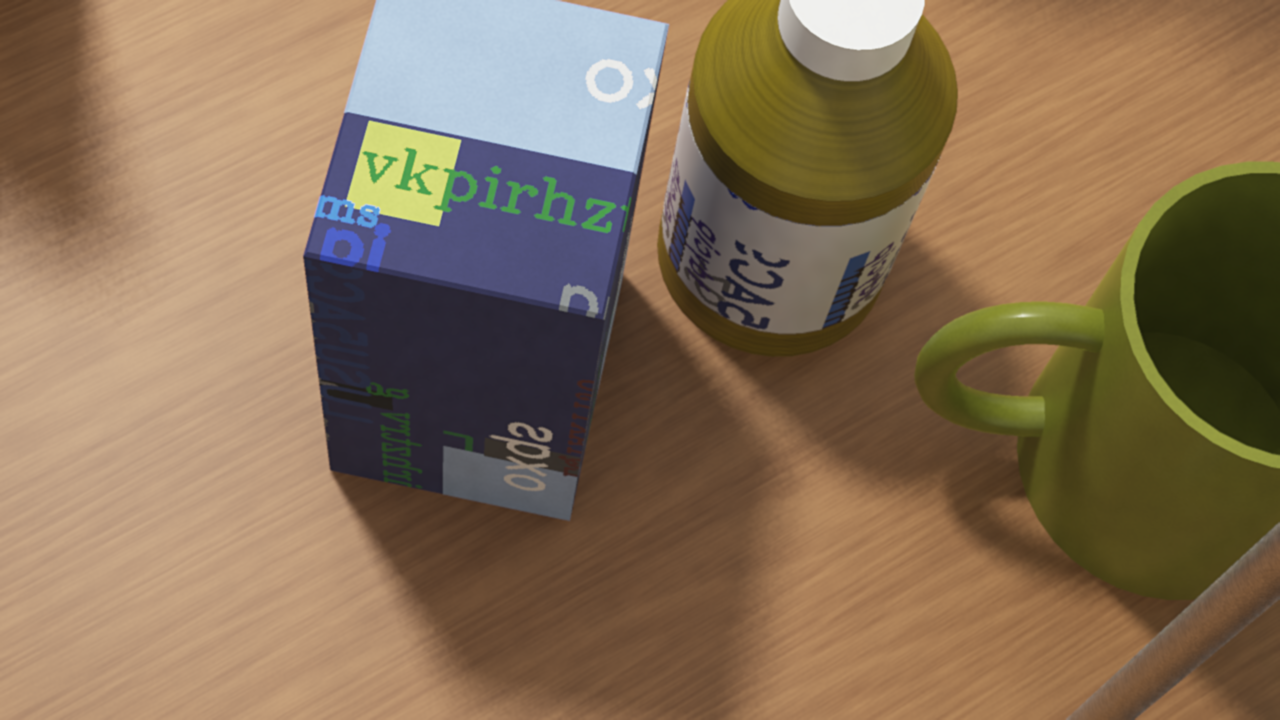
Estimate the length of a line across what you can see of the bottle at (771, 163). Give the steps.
Physical size ≈ 6.0 cm
Opposite edges: (676, 143), (923, 195)
Size in pixels = sqrt((923 - 676)^2 + (195 - 143)^2) = 252 px
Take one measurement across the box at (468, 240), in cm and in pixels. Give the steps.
Physical size ≈ 6.3 cm
Opposite edges: (317, 209), (622, 273)
Size in pixels = sqrt((622 - 317)^2 + (273 - 209)^2) = 312 px
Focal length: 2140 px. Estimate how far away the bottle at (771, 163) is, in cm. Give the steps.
Distance from the camera = focal length * physical size / size in pixels = 2140 * 6.0 / 252 = 51.0 cm
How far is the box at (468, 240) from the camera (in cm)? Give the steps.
Distance from the camera = focal length * physical size / size in pixels = 2140 * 6.3 / 312 = 43.2 cm
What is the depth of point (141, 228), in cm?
56.1
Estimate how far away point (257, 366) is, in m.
0.548
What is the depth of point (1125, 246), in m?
0.486
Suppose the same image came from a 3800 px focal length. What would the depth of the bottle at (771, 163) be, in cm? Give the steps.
Distance from the camera = focal length * physical size / size in pixels = 3800 * 6.0 / 252 = 90.5 cm
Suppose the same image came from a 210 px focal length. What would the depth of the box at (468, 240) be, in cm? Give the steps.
Distance from the camera = focal length * physical size / size in pixels = 210 * 6.3 / 312 = 4.2 cm
